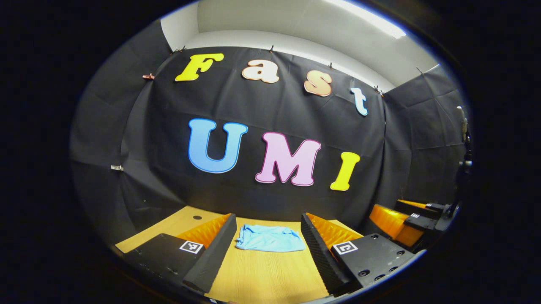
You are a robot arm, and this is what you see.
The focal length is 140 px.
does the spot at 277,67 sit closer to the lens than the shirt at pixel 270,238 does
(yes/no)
no
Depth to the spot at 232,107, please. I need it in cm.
62.5 cm
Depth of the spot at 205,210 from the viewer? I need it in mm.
696 mm
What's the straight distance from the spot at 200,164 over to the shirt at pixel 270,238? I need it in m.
0.530 m
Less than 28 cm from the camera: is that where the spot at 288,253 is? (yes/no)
no
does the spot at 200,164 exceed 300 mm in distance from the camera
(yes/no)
yes
